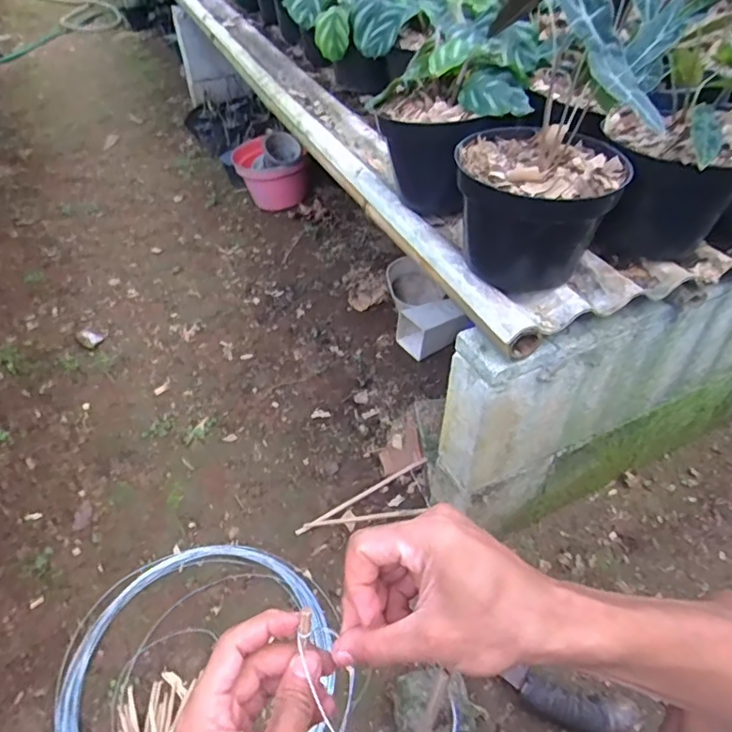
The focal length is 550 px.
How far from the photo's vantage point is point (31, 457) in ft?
3.304

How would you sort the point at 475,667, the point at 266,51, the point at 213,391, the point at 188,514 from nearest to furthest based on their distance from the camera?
the point at 475,667 < the point at 188,514 < the point at 213,391 < the point at 266,51

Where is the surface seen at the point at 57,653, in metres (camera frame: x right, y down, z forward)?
(-0.443, 0.414, 0.784)

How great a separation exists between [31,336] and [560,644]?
51.60 inches

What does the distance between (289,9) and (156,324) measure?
0.745 meters

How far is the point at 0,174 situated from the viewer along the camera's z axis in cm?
183.4

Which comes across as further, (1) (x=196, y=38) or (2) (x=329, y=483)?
(1) (x=196, y=38)

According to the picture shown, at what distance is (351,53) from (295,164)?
0.539 m

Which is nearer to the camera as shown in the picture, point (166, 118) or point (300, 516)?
point (300, 516)

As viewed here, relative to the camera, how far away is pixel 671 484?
941mm

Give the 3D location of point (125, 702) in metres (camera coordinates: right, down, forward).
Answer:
(-0.326, 0.455, 0.737)

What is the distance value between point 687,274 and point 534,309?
7.82 inches

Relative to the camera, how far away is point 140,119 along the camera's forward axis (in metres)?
2.208

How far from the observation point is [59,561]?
87.3 centimetres

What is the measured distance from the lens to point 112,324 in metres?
1.273

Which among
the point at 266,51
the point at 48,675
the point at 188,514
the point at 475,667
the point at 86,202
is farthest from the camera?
the point at 86,202

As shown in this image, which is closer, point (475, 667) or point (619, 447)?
point (475, 667)

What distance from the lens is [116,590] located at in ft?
2.762

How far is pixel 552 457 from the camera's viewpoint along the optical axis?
2.572 feet

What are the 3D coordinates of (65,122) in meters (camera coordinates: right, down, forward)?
(-1.166, -0.944, 2.114)

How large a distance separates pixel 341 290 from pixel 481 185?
0.835 metres

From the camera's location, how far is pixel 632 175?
0.536 metres

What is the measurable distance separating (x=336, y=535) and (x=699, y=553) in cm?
57.9
